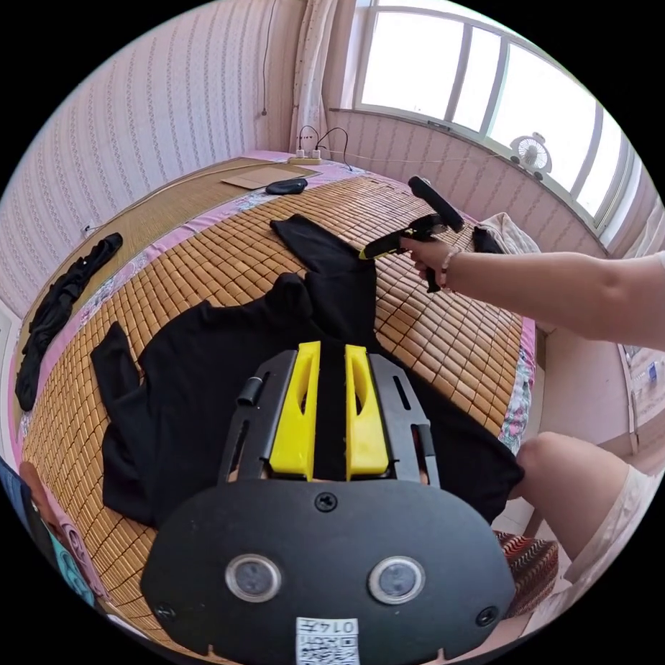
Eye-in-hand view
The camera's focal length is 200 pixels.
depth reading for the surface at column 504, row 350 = 33.9 cm.
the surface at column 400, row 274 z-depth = 42.0 cm.
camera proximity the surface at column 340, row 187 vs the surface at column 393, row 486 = The surface at column 393, row 486.
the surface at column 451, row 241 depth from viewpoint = 55.2 cm.
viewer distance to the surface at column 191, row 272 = 37.8 cm.
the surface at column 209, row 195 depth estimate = 64.6 cm.
